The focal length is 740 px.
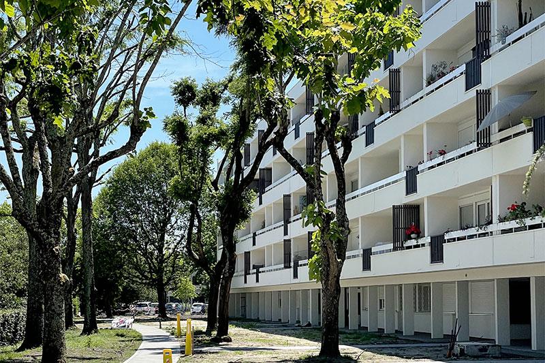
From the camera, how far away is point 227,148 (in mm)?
34750

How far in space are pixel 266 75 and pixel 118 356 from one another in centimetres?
1376

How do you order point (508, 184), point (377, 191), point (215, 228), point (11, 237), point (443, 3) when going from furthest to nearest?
point (11, 237), point (215, 228), point (377, 191), point (443, 3), point (508, 184)

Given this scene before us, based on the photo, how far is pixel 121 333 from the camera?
119ft

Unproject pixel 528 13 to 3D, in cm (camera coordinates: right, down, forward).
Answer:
(787, -516, 2277)

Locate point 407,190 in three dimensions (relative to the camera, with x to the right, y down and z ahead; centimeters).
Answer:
(529, 35, 2895)

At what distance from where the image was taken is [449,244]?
24.7 meters

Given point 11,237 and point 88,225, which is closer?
point 88,225

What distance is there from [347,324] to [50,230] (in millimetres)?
27611

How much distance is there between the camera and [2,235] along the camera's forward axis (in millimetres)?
64375

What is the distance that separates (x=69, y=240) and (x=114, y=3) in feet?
43.9

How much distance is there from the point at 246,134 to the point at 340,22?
71.2ft

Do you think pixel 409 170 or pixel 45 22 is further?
pixel 409 170

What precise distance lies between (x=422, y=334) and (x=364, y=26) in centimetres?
1908

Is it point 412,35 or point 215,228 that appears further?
point 215,228

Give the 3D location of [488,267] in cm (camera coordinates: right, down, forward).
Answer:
(661, 262, 2261)

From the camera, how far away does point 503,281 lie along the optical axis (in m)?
25.0

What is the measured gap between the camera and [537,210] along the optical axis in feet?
66.7

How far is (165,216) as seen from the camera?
62125 millimetres

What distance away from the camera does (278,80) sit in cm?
2372

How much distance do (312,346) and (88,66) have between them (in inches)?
584

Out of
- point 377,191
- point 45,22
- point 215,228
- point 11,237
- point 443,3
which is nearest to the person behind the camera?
point 45,22

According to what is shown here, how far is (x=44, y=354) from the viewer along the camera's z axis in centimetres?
1683
